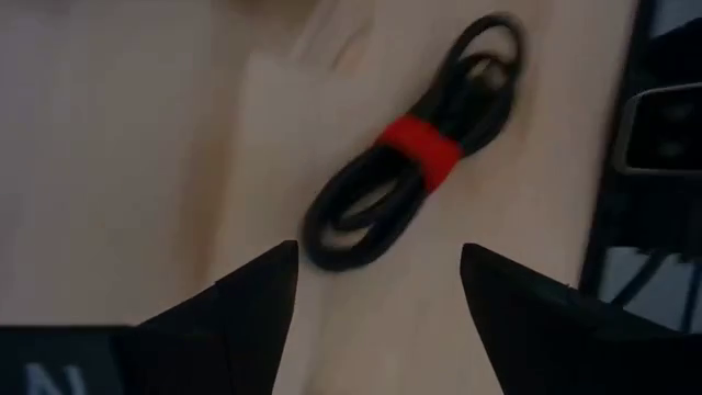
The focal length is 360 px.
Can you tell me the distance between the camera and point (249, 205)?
0.473ft

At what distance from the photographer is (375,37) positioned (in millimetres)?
157

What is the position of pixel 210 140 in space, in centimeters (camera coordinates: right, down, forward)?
(-5.6, -2.3, 13.7)

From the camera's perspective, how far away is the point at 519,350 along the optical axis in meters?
0.077

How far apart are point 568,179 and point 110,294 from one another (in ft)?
0.756

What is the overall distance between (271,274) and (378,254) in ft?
0.221

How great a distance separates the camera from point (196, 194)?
0.449 feet

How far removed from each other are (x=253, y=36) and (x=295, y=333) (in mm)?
124

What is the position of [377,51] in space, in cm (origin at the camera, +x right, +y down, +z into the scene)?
(1.1, -6.7, 15.7)

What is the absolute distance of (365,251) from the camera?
13.9cm

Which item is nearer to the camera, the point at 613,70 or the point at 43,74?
the point at 43,74

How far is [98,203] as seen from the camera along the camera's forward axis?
12.6cm

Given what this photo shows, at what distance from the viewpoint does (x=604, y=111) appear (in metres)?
0.207

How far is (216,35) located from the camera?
0.442 ft

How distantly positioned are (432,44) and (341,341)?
0.145 m

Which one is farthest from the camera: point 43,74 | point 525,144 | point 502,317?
point 525,144

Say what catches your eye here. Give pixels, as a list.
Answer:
- red-tied cable [408,189]
- tie [422,150]

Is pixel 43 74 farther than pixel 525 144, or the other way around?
pixel 525 144
